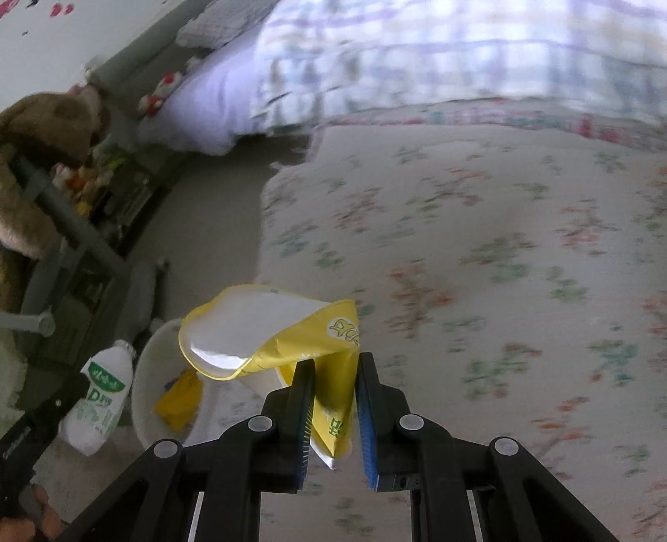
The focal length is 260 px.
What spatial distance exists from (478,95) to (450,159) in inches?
3.17

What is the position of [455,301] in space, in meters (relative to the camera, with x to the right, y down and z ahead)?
(0.081, 0.016, 0.171)

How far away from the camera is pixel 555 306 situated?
0.134 meters

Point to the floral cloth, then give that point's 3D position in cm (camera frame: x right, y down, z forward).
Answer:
(480,234), at (10.5, -3.1, 17.6)

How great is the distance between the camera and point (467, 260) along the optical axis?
6.92 inches

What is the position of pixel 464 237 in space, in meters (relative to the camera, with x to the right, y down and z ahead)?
(0.094, -0.029, 0.181)

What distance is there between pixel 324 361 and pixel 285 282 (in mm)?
142

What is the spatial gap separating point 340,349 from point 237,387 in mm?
164

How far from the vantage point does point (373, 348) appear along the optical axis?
0.185 metres

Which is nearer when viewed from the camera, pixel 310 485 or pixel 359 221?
pixel 310 485

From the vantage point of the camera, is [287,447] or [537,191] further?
[537,191]

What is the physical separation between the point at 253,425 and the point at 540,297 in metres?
0.176

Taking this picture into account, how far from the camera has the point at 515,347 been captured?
0.464 feet

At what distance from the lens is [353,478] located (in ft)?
0.510

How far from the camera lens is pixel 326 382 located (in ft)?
0.337

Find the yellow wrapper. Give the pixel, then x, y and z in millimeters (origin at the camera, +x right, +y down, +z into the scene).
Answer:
(288, 334), at (-16, 20, 95)

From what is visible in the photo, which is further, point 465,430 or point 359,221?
point 359,221

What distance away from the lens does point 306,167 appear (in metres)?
0.278

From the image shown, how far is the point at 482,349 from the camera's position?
0.153 m
